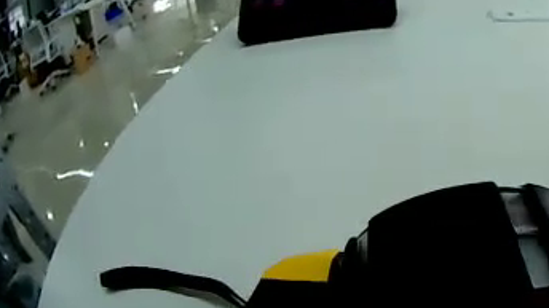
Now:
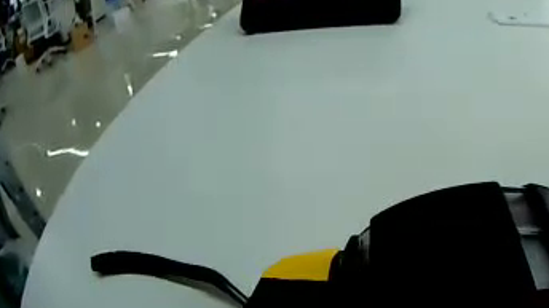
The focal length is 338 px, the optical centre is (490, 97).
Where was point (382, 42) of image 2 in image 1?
[379, 46]
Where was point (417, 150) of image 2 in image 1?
[416, 152]
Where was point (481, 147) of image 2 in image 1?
[481, 146]
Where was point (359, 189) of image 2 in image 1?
[359, 193]
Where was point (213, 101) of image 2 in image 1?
[213, 113]
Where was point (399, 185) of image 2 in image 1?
[399, 188]
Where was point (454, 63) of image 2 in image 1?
[452, 62]
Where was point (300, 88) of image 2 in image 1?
[299, 96]
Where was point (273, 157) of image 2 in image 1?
[274, 165]
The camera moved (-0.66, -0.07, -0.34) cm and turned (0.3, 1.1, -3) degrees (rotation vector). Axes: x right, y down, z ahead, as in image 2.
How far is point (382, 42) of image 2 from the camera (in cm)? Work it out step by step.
Match in image 1: (379, 46)
Lens distortion: small
With the camera's turn undone = (379, 46) rotated by (-0.3, -1.1, 3) degrees = (375, 42)
Parallax in x = 375 - 382 = -7 px, too small to triangulate
Depth by eye ≈ 39.7 cm
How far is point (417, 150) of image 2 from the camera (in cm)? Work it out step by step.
Match in image 1: (416, 152)
Lens distortion: small
With the camera's turn undone = (416, 152) rotated by (-0.3, -1.1, 3) degrees = (406, 150)
Parallax in x = 406 - 417 = -11 px
Pixels from centre = 406 - 490 = -84 px
Depth = (focal length · move right - pixels from centre · move ahead) / parallax = (338 · (-0.66) - (-84) · (-0.34)) / (-11) = (-223.08 - 28.56) / (-11) = -251.64 / (-11) = 22.9 cm
